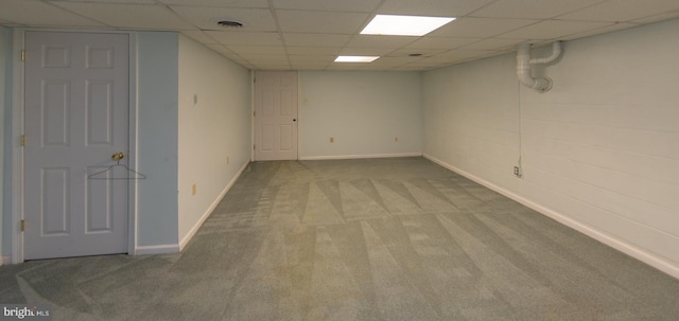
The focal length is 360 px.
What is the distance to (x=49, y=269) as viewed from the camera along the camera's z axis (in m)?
2.83

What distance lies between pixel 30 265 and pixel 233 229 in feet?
5.37

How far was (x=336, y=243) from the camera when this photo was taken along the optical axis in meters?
3.34

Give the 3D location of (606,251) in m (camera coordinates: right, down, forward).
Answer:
(2.33, 0.80, 3.12)

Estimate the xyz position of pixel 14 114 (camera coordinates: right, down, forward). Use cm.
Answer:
(-263, -37, 289)

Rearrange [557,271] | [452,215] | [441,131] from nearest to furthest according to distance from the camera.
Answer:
[557,271] < [452,215] < [441,131]

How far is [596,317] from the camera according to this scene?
7.02 feet

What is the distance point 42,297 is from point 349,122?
6322mm

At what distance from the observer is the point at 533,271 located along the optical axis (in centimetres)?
273

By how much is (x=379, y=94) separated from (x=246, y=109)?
2.93m

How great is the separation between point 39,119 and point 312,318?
277cm

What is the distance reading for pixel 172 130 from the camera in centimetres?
314

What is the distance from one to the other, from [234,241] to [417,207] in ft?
7.31

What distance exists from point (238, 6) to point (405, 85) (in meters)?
6.16

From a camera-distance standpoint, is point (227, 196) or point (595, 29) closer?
point (595, 29)

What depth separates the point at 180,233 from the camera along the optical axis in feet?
10.7

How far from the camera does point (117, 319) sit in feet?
7.07

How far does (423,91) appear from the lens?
804 cm

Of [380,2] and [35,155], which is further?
[35,155]

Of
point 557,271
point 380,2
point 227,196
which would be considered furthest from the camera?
point 227,196

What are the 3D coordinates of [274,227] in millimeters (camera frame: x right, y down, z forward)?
(-686, 702, 3762)

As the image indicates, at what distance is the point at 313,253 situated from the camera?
3107 millimetres

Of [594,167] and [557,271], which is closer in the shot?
[557,271]
